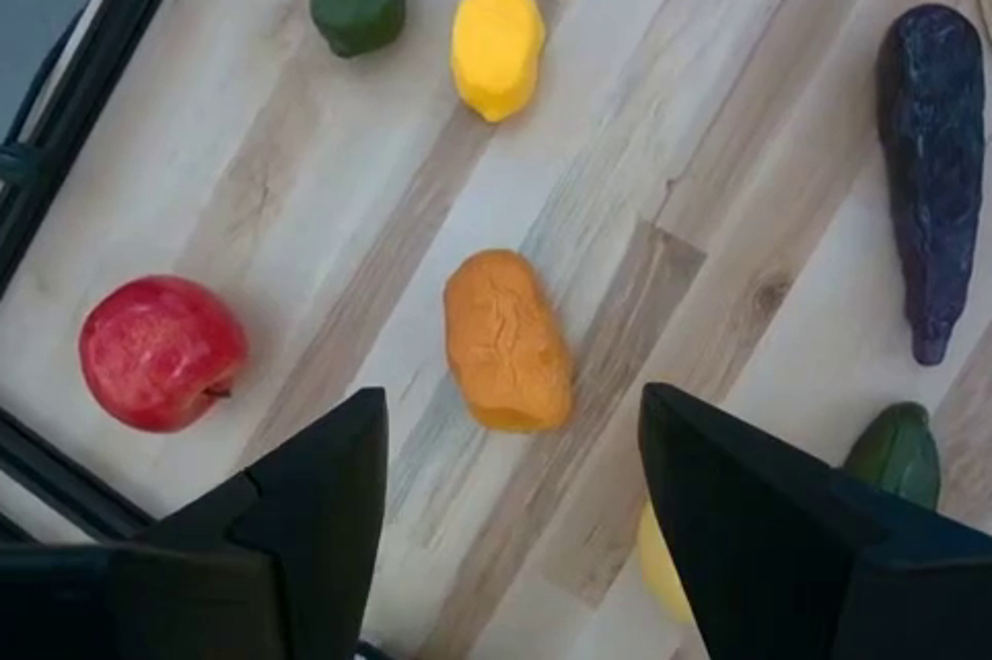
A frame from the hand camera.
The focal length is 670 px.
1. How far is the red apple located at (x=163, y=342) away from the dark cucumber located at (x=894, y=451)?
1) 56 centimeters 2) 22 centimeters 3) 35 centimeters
3
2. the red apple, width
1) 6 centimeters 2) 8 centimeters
2
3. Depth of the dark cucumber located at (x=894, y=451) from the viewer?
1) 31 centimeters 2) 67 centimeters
1
